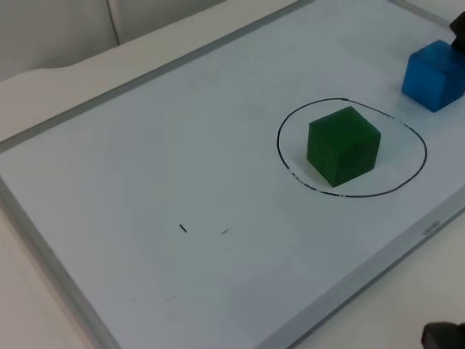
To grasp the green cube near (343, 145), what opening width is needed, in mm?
That'd be about 74 millimetres.

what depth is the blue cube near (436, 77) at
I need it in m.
Estimated at 0.581 metres.

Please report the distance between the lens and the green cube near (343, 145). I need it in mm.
Somewhere near 494 millimetres.

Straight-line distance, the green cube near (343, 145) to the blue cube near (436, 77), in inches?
I'd say 6.6 inches.

